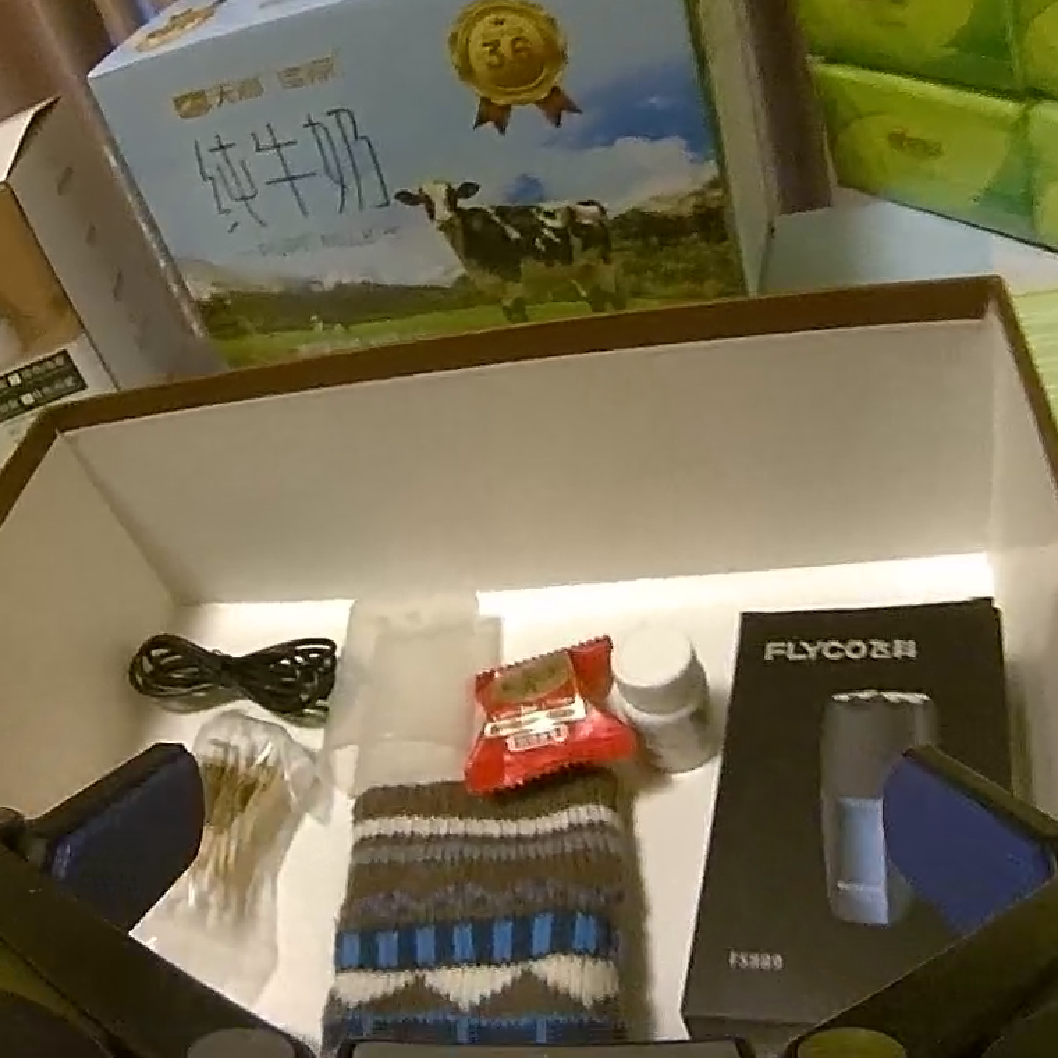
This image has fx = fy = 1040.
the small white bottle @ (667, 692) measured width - 1.1 in.
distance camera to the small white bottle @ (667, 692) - 11.7 in.
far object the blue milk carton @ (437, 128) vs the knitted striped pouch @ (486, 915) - The blue milk carton.
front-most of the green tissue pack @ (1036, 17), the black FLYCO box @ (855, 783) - The black FLYCO box.
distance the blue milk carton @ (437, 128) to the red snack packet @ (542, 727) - 9.6 in.
